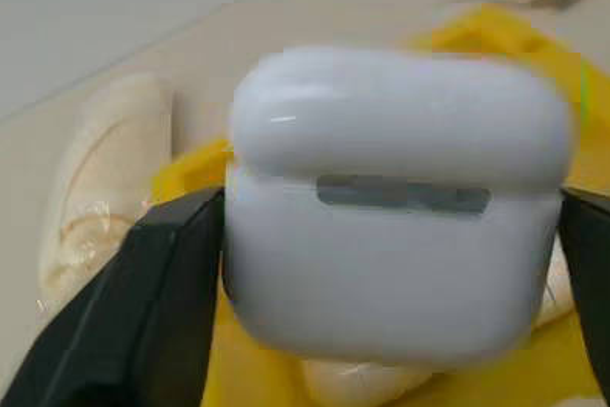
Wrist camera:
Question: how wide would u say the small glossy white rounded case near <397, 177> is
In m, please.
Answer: 0.049

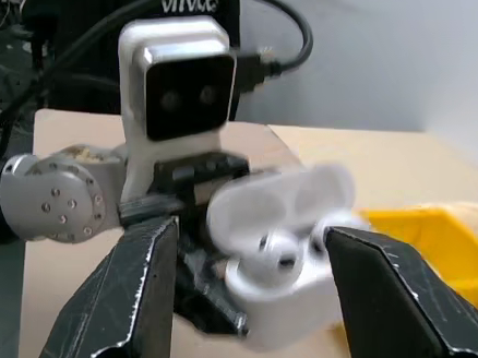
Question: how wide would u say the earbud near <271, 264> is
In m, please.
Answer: 0.018

